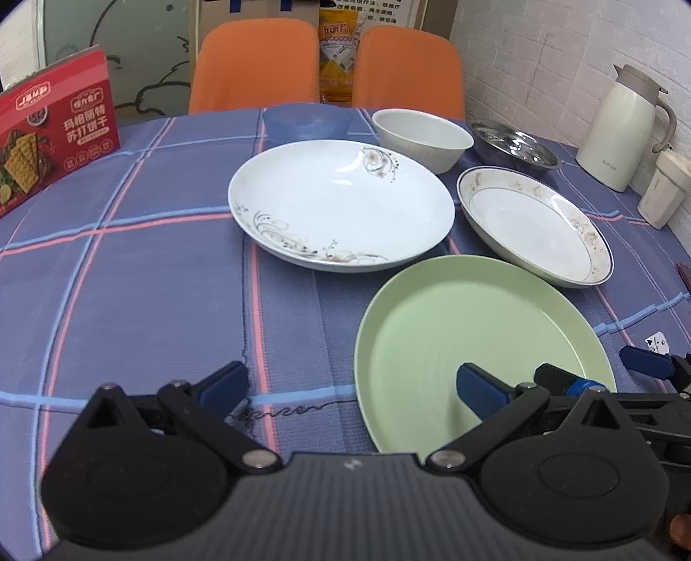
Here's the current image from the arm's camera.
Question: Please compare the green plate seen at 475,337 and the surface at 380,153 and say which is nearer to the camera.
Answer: The green plate seen at 475,337

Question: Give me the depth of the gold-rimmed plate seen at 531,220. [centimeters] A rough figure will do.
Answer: 30 cm

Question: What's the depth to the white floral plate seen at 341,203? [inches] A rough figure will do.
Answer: 11 in

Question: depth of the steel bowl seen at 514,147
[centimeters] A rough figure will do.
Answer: 40 cm

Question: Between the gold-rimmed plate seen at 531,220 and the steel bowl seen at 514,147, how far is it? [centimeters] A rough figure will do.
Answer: 17 cm

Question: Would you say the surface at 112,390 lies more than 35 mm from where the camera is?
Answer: Yes

